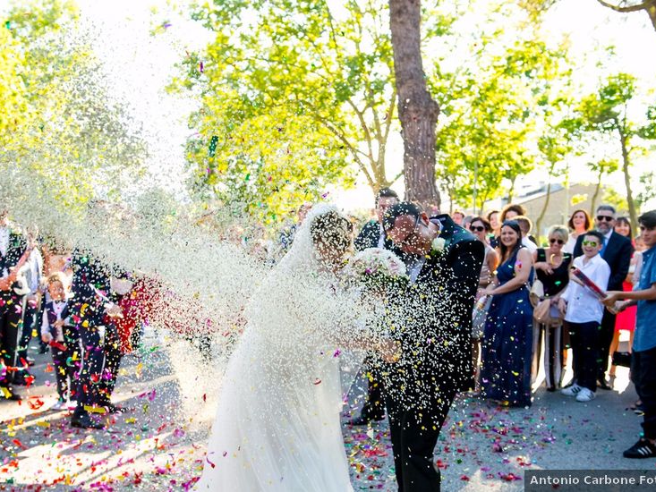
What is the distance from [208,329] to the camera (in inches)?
161

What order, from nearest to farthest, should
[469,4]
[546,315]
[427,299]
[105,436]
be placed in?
1. [427,299]
2. [105,436]
3. [546,315]
4. [469,4]

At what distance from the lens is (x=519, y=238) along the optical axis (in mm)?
8065

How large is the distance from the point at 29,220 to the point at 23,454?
215 cm

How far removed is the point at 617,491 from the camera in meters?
5.06

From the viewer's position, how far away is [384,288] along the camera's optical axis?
156 inches

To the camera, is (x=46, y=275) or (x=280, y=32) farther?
(x=280, y=32)

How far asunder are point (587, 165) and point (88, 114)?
119 ft

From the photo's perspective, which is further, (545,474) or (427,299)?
(545,474)

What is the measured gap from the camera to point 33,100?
4670 mm

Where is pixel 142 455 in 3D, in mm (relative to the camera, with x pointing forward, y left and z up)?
(5732, 1610, -1824)

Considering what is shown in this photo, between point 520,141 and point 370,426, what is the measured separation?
2790 cm

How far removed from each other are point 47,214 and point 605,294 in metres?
5.97

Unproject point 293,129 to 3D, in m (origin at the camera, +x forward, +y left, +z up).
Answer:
(6.39, 0.34, 1.12)

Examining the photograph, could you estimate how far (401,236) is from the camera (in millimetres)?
4129

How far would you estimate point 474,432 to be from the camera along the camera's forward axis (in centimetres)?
665

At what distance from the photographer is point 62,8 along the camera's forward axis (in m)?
5.17

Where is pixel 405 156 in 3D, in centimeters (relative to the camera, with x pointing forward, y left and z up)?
(874, -101, 116)

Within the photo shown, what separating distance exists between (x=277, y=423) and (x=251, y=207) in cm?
135

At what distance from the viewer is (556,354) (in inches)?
343

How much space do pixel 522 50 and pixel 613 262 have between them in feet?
54.9

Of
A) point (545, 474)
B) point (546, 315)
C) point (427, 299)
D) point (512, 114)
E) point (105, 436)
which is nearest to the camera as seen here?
point (427, 299)

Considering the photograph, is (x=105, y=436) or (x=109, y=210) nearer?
(x=109, y=210)
